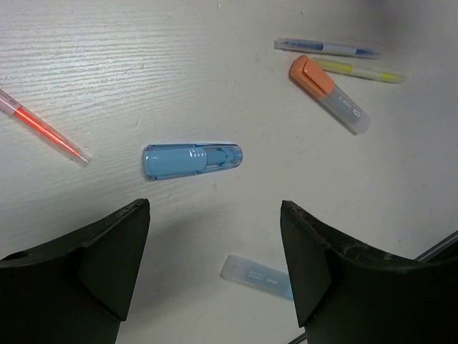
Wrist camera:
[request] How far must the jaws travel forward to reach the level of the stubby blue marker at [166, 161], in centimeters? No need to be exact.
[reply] I'd say 6 cm.
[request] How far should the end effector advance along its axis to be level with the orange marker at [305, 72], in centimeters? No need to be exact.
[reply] It's 16 cm.
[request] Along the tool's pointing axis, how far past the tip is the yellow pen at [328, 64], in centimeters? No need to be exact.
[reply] Around 19 cm forward.
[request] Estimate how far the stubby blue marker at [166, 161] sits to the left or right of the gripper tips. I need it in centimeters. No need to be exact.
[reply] 4 cm left or so.
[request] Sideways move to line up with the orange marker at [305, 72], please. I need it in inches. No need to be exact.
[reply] That's 3 in right.
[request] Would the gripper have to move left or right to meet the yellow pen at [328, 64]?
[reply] For the yellow pen at [328, 64], it's right.
